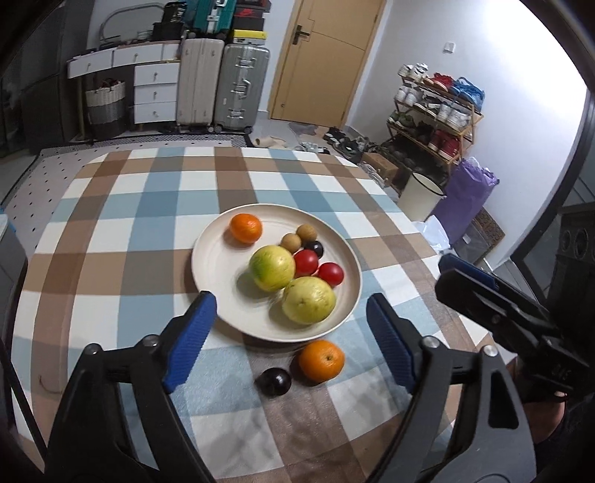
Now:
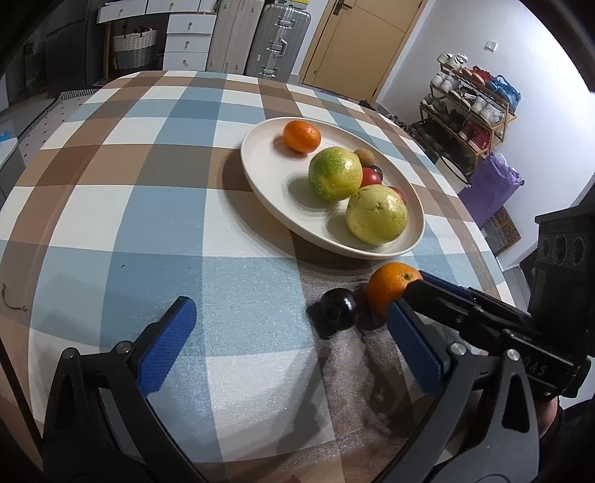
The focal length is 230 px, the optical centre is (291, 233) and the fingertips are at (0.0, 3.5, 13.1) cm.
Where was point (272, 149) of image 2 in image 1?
[222, 244]
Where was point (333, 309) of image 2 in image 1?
[268, 385]
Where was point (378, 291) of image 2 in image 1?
[306, 366]
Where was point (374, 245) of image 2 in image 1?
[307, 325]
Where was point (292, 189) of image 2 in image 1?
[239, 284]
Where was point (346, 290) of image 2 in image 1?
[279, 369]
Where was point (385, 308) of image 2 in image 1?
[312, 376]
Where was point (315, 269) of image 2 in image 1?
[260, 350]
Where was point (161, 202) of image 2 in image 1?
[142, 309]
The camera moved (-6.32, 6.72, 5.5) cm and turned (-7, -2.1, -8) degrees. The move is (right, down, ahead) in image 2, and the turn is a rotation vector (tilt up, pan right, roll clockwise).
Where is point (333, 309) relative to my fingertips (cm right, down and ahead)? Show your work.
In image 1: (268, 385)
Lens distortion: too large to triangulate
Estimated depth ~ 15.3 cm
Right of the camera ~ 2.9 cm
Down from the camera ~ 5.4 cm
From the fingertips = (right, down, depth) - fingertips = (2.9, 5.4, 15.3) - (0.0, 3.5, 13.1) = (2.9, 1.9, 2.2) cm
Between the fingers? no
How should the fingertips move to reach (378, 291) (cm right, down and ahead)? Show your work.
In image 1: (306, 366)
Lens distortion: too large to triangulate
Estimated depth ~ 16.7 cm
Right of the camera ~ 6.8 cm
Down from the camera ~ 4.6 cm
From the fingertips = (right, down, depth) - fingertips = (6.8, 4.6, 16.7) - (0.0, 3.5, 13.1) = (6.8, 1.1, 3.6) cm
Between the fingers? no
